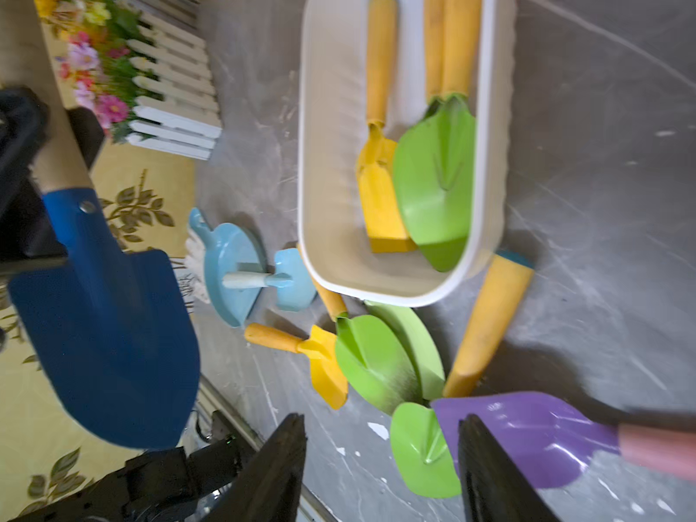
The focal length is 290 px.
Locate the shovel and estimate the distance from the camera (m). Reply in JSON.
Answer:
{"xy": [107, 338], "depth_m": 0.147}

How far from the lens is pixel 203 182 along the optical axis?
2.045ft

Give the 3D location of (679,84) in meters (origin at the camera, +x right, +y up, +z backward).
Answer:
(0.167, 0.084, -0.132)

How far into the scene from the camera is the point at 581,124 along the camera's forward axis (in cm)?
16.1

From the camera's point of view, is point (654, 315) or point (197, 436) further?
point (197, 436)

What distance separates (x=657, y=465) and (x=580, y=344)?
2.37 inches

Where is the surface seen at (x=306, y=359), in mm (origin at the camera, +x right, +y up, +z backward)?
(-48, -114, -373)

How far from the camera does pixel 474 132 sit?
18.3 centimetres

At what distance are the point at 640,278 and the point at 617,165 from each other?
0.060 m

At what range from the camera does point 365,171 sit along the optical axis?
24.9 centimetres

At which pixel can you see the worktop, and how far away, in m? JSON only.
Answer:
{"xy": [627, 181], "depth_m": 0.147}

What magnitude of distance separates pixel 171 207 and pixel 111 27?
0.961ft

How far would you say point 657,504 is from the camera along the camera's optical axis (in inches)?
5.53

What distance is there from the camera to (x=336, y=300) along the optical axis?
0.293m

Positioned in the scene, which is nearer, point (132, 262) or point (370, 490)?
point (132, 262)

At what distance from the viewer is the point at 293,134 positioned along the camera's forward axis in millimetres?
389

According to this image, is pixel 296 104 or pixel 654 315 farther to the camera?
pixel 296 104

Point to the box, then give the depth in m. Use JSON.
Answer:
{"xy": [306, 181], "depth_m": 0.257}

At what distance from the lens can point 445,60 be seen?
0.617 ft

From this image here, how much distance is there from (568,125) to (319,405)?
13.62 inches
